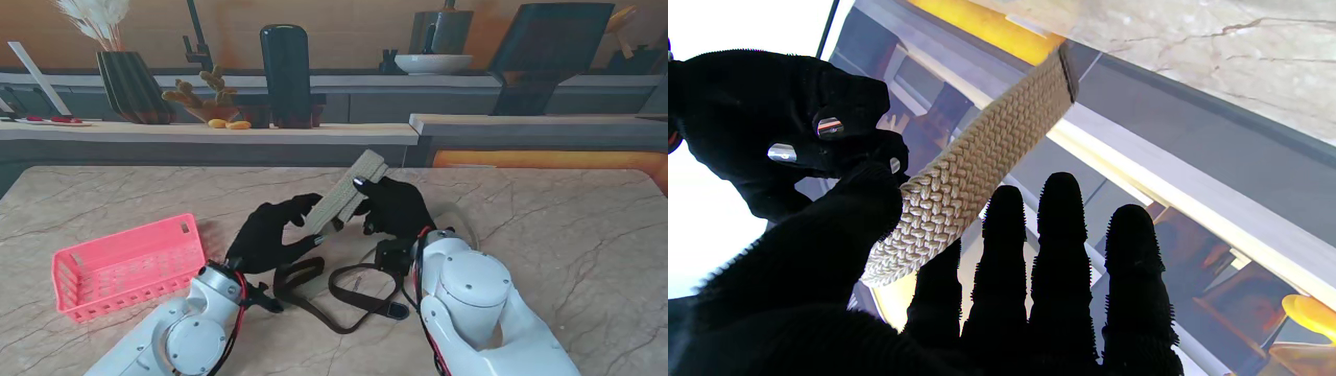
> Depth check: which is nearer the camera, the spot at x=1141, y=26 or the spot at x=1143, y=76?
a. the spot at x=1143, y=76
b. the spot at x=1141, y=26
b. the spot at x=1141, y=26
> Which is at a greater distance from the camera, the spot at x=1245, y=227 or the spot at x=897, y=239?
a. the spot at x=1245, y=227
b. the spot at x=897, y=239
a. the spot at x=1245, y=227
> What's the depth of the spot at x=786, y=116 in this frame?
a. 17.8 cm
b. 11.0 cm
a. 17.8 cm
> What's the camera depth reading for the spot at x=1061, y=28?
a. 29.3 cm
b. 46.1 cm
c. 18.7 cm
b. 46.1 cm
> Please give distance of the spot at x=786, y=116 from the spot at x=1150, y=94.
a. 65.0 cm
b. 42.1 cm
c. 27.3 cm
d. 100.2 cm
b. 42.1 cm
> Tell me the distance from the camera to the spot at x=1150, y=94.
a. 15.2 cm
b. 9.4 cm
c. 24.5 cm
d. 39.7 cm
d. 39.7 cm
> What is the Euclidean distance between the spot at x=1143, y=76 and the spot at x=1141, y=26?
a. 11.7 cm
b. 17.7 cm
a. 11.7 cm
